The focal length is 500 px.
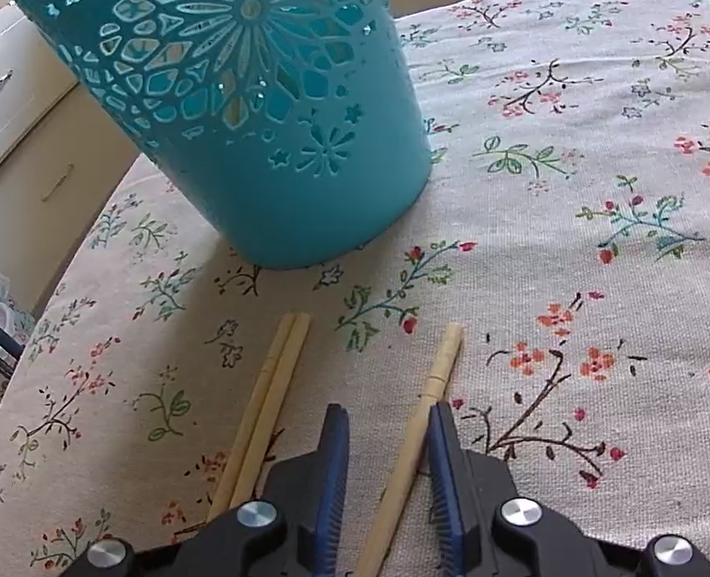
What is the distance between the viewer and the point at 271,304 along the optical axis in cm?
18.6

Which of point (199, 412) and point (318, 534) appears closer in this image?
point (318, 534)

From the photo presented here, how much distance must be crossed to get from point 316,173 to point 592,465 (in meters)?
0.120

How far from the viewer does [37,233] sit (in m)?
1.112

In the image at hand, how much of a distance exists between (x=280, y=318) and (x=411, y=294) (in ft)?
0.164

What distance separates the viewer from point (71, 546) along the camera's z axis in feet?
0.477

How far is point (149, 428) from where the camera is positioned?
16.9cm

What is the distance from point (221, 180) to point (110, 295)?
0.125 meters

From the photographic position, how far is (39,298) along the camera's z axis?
112.8 cm

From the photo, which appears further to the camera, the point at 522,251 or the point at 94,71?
the point at 522,251

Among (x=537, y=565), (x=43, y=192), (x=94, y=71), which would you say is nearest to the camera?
(x=537, y=565)

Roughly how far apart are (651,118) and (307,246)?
0.150m

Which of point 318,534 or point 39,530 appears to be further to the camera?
point 39,530

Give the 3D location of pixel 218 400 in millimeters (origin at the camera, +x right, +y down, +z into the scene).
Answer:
(-48, 39, 165)

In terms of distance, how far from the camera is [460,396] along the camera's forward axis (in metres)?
0.130

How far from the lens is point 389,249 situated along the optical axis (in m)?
0.179

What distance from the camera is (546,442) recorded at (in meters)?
0.111

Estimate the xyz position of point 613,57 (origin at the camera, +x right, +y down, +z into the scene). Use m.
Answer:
(0.128, -0.119, 0.204)

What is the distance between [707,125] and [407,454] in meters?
0.170

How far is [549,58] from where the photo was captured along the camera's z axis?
224 mm

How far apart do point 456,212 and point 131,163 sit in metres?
1.487

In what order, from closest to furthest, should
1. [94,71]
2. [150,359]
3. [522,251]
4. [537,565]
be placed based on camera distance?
[537,565] < [94,71] < [522,251] < [150,359]

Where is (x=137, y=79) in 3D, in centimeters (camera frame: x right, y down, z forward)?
(-6.4, -6.0, 12.4)
